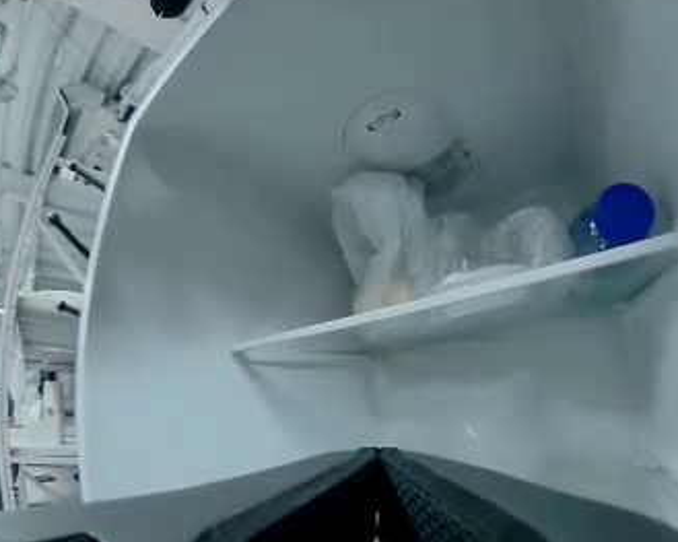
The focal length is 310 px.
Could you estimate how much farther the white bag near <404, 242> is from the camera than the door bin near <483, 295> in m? roughly 0.167 metres
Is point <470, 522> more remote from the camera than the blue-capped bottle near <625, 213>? nope
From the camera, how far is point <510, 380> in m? roughly 0.377 metres
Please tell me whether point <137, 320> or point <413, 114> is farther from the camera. point <413, 114>
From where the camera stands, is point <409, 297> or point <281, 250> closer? point <409, 297>
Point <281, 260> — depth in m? roughly 0.425 metres
